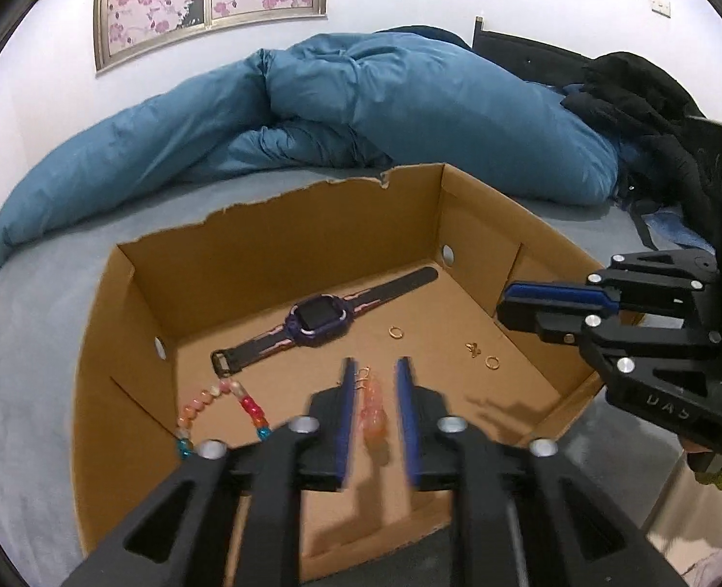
- the cardboard box at (295, 242) depth (m): 0.240
- the spot at (437, 201) z-depth (m): 0.278
- foreground pick, the spot at (146, 146) vs the spot at (204, 348): spot at (204, 348)
- the spot at (128, 229) observed depth (m): 0.398
- Distance (the cardboard box at (295, 242), the spot at (445, 390)) (m): 0.167
- the spot at (248, 438) distance from viewpoint (m): 0.180
